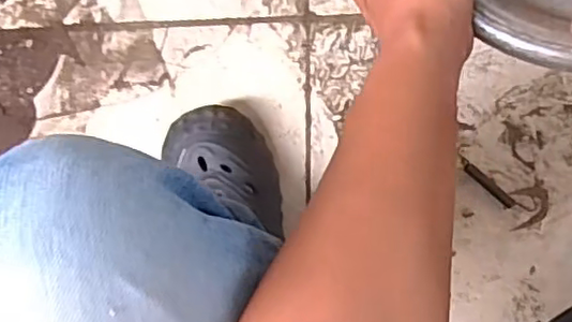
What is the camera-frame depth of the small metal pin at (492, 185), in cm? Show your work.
Opposite edges: (463, 161), (515, 206)
Physical size across the view ≈ 6.9 cm
Size in pixels = √((515 − 463)² + (206 − 161)²) = 69 px
Focal length ≈ 660 px
Distance from the camera = focal length × physical size / size in pixels = 660 × 6.9 / 69 = 66.0 cm
